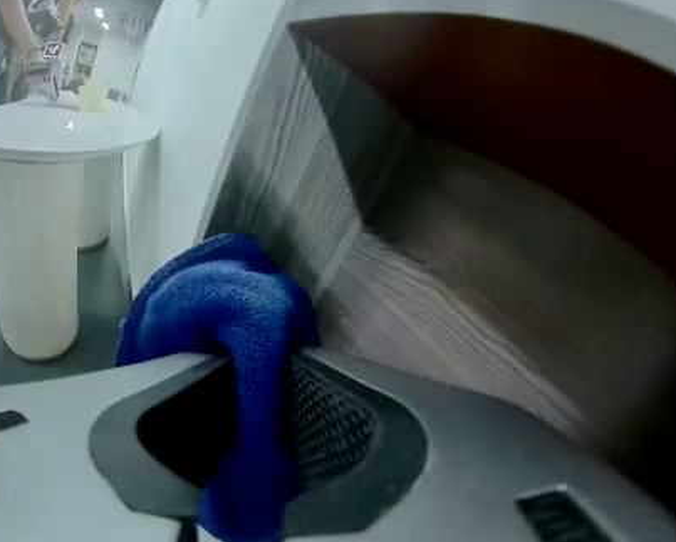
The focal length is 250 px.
Operator: How far from the camera would you say the blue cloth at (234, 334) is?
(A) 0.18 meters (B) 0.09 meters
Robot: (B)
Operator: What is the depth value of the point at (188, 296)?
(A) 0.09 meters (B) 0.04 meters
Robot: (A)
Operator: The white table at (44, 225) to the point at (374, 240), how far?
(A) 1.32 meters (B) 0.73 meters
Robot: (B)
Operator: please estimate depth for the white table at (44, 225)
(A) 0.58 meters (B) 0.20 meters (C) 0.34 meters
Robot: (C)
